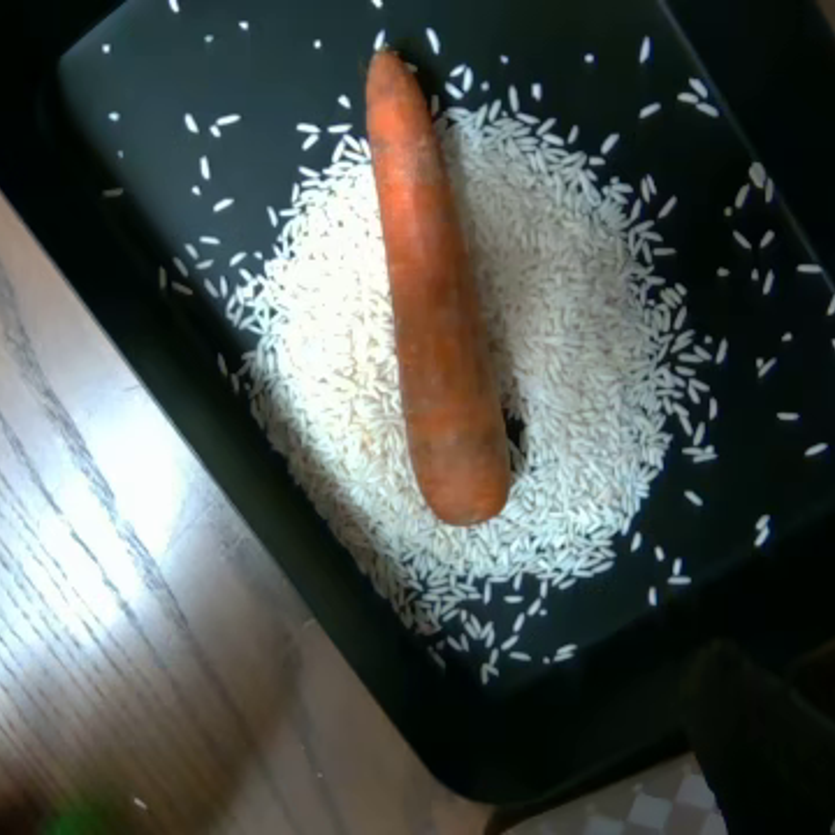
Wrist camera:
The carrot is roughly 0.022 m across.
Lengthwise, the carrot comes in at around 0.129 m.
